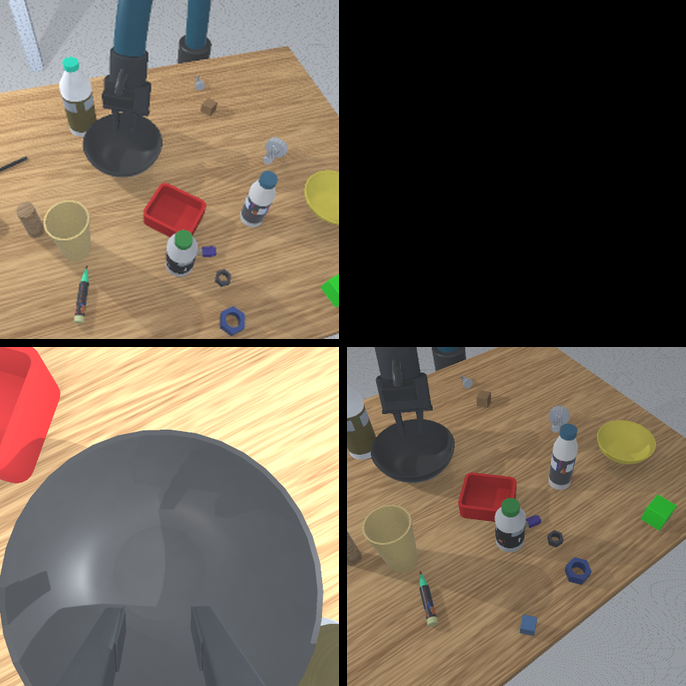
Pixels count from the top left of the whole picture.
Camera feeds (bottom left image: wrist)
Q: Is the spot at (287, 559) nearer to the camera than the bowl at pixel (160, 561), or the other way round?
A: The spot at (287, 559).
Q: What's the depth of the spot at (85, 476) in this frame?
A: 14.4 cm.
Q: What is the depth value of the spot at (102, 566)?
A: 17.2 cm.
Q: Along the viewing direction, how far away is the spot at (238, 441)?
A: 19.5 cm.
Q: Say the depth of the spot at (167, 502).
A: 17.6 cm.
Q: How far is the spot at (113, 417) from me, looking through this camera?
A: 19.1 cm.
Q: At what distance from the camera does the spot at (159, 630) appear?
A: 17.1 cm.
